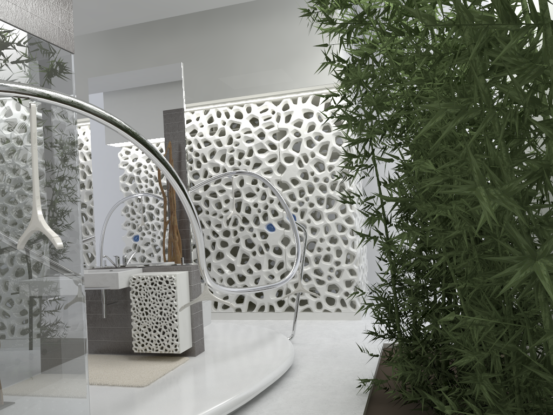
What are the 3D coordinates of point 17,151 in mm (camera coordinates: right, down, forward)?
(-1432, -309, 2649)

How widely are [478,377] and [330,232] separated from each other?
5017 millimetres

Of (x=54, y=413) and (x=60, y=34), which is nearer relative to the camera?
(x=54, y=413)

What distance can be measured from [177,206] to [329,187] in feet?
8.37

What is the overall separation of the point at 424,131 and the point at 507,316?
2.76ft

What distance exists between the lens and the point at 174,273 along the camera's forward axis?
4358 mm

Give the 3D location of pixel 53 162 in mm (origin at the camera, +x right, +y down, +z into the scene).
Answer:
(-1352, -270, 2907)

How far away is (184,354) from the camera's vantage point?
14.9 feet

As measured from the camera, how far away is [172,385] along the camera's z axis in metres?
3.72

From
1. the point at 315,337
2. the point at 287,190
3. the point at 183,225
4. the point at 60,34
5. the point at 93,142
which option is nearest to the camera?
the point at 60,34

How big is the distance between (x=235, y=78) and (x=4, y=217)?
14.8ft

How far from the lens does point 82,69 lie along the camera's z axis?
727 cm

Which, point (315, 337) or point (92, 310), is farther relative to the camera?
point (315, 337)

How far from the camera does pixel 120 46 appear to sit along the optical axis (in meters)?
7.09

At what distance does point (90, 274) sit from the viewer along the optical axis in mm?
4392

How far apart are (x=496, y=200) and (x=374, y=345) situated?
4.36 meters

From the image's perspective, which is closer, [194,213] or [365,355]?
[194,213]

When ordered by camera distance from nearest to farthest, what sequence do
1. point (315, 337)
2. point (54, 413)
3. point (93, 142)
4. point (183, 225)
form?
1. point (54, 413)
2. point (183, 225)
3. point (93, 142)
4. point (315, 337)

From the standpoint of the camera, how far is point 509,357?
7.74 feet

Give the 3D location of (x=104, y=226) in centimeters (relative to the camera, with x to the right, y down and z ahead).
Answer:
(-178, 20, 496)

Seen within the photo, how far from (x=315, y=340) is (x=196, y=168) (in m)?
3.16

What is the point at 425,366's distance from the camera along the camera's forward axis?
321cm

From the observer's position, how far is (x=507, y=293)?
1.54 metres
